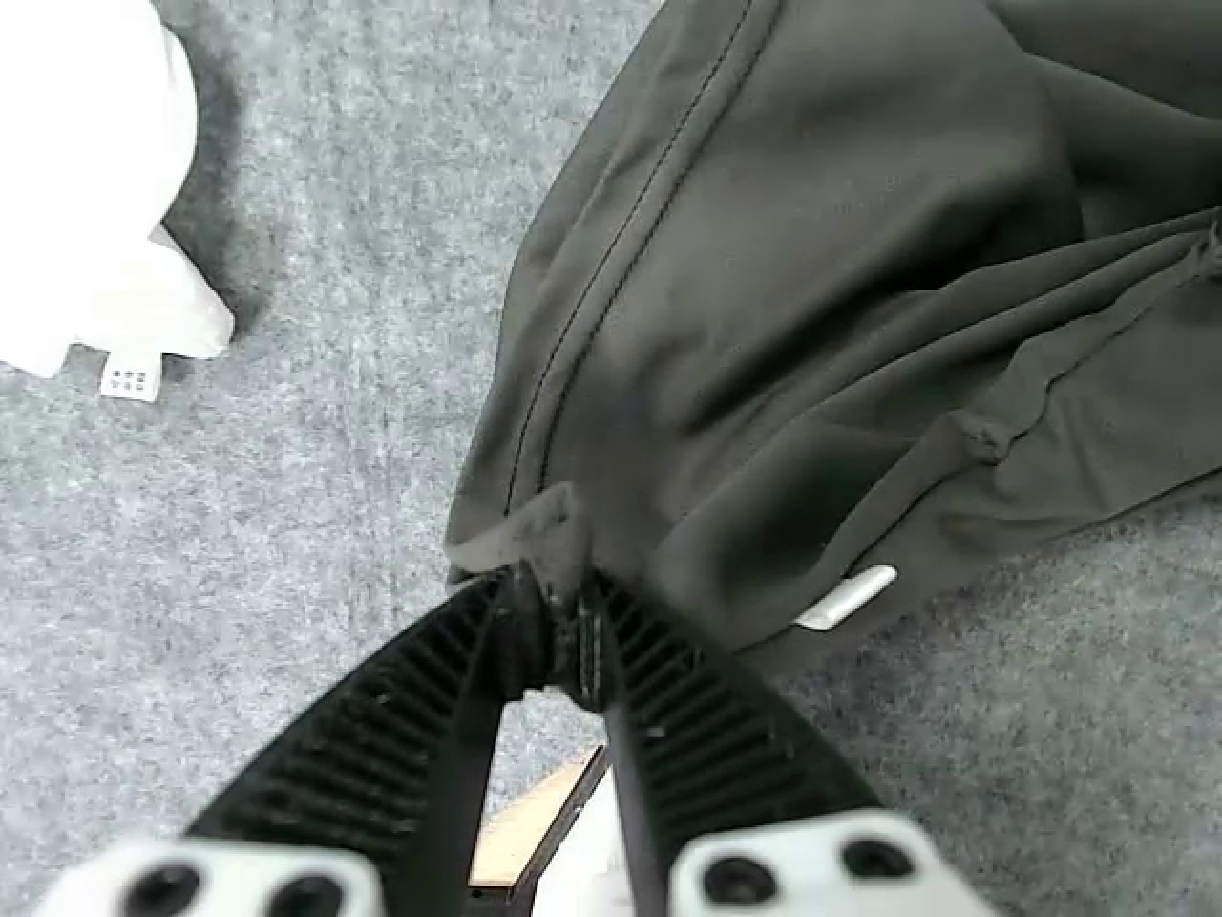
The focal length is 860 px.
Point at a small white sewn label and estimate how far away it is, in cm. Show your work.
Location: (134, 373)
Opposite edges: (102, 378), (161, 378)
Span in the image = 161 - 102 = 59 px
True span ≈ 1.5 cm
Distance from the camera = focal length * true span / span in the image = 860 * 1.5 / 59 = 21.9 cm
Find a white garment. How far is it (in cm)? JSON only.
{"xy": [100, 113], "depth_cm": 20.7}
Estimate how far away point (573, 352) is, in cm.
19.2
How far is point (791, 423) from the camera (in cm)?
18.6
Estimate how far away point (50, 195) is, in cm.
21.2
